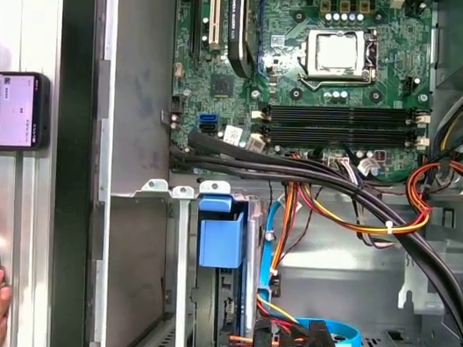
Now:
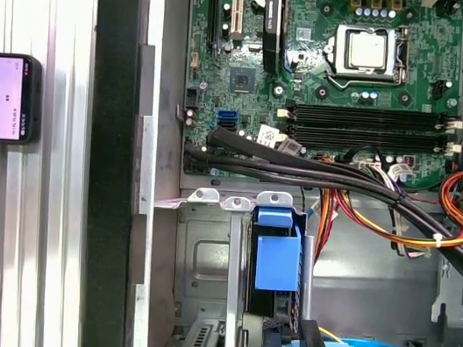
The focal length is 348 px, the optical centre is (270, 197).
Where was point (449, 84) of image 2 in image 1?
[417, 80]
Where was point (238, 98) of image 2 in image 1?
[219, 102]
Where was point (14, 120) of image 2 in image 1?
[27, 129]
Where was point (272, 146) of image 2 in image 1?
[237, 144]
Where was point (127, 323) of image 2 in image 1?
[88, 293]
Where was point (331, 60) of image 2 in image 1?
[304, 64]
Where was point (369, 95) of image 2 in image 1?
[340, 94]
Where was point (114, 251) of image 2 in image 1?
[76, 232]
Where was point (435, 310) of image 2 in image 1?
[401, 297]
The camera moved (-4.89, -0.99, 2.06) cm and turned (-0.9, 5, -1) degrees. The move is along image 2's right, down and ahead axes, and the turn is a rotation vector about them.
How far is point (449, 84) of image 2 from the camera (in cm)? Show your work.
Same point in image 1: (417, 80)
Lens distortion: small
Corrected for the turn = (417, 80) rotated by (0.9, -5, 1) degrees = (385, 80)
Parallax in x = 385 - 449 = -64 px
Pixels from centre = 385 - 270 = 115 px
Depth = (focal length × move right - pixels from centre × move ahead) / parallax = (348 × (-4.89) - 115 × 2.06) / (-64) = (-1701.72 - 236.9) / (-64) = -1938.62 / (-64) = 30.3 cm
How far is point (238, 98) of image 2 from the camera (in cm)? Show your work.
Same point in image 1: (219, 102)
Lens distortion: small
Corrected for the turn = (219, 102) rotated by (0.9, -5, 1) degrees = (189, 93)
Parallax in x = 189 - 238 = -49 px
Pixels from centre = 189 - 270 = -81 px
Depth = (focal length × move right - pixels from centre × move ahead) / parallax = (348 × (-4.89) - (-81) × 2.06) / (-49) = (-1701.72 - (-166.86)) / (-49) = -1534.86 / (-49) = 31.3 cm
